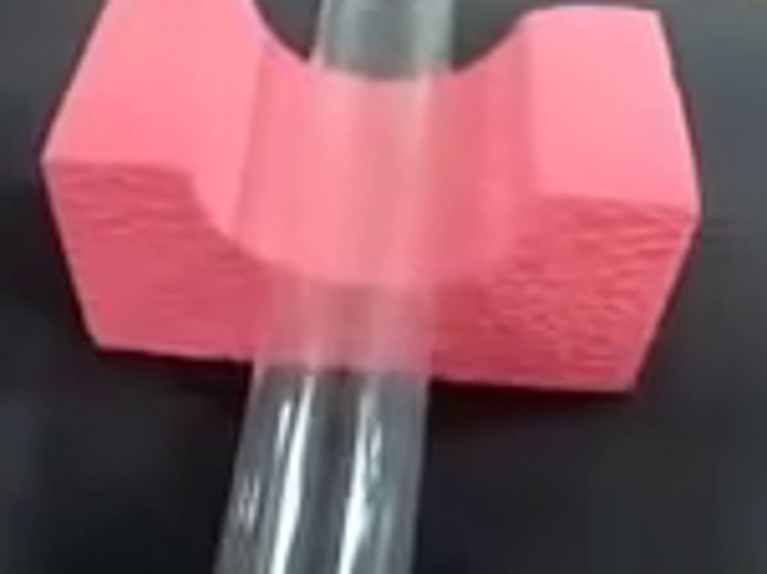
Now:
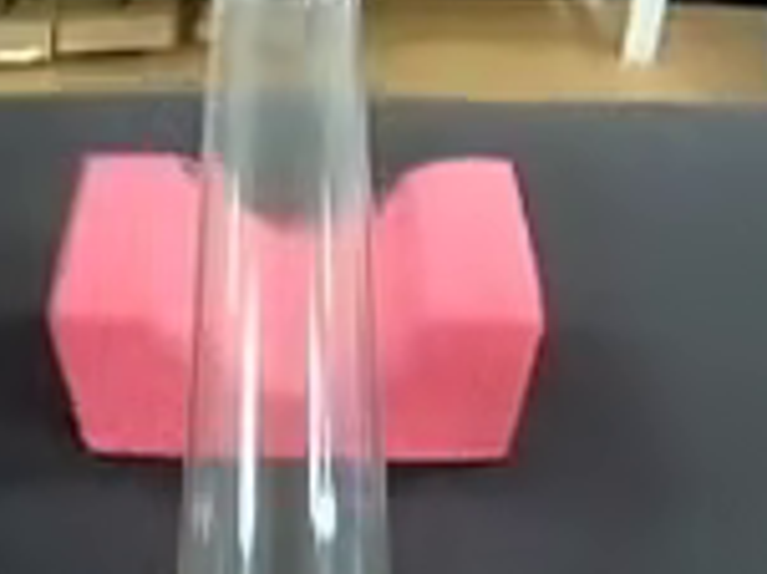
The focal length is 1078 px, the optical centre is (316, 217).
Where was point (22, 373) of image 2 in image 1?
[17, 241]
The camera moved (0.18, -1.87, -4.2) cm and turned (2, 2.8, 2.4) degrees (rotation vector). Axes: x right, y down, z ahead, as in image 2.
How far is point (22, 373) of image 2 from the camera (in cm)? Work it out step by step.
Same point in image 1: (17, 241)
Lens distortion: too large to triangulate
Depth ≈ 21.2 cm
